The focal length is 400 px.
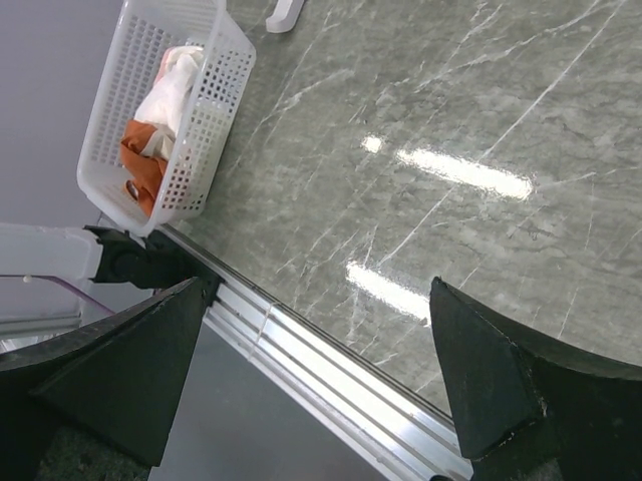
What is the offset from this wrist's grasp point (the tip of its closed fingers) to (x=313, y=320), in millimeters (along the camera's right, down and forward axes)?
(-13, 85, 349)

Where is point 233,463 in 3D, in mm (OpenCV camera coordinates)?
(-135, 319, 554)

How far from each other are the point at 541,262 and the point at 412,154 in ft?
0.568

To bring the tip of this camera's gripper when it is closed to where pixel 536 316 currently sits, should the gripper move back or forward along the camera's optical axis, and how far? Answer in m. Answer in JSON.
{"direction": "forward", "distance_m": 0.209}

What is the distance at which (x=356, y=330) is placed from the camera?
46.3cm

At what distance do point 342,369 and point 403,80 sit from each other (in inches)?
13.61

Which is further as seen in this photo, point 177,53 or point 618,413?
point 177,53

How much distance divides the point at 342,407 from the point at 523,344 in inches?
16.45

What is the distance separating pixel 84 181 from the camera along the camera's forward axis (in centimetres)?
65.8

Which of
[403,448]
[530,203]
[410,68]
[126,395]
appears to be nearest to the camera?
[126,395]

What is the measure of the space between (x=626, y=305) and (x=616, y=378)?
0.338 m

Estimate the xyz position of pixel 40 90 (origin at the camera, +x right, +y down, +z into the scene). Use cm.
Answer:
(-48.8, -25.1, 66.2)

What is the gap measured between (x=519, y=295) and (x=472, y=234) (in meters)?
0.072

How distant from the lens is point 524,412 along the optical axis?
76mm

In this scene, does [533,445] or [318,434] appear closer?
[533,445]

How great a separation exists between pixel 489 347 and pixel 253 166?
0.527 metres

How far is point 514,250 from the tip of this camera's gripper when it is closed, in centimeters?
28.9

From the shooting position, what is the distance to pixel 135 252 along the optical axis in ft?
1.800

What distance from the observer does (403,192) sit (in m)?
0.443

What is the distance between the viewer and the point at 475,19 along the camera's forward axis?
41.2 cm

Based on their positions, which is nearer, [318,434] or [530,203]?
[530,203]

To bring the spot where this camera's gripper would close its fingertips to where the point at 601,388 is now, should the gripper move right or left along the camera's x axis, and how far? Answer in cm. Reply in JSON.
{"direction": "right", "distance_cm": 4.3}

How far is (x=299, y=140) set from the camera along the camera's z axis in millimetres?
535

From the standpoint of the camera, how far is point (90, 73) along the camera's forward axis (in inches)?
27.76

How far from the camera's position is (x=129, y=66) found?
658 millimetres

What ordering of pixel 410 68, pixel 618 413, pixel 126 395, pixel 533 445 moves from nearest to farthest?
1. pixel 618 413
2. pixel 533 445
3. pixel 126 395
4. pixel 410 68

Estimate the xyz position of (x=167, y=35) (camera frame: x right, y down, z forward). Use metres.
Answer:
(-0.278, -0.350, 0.673)
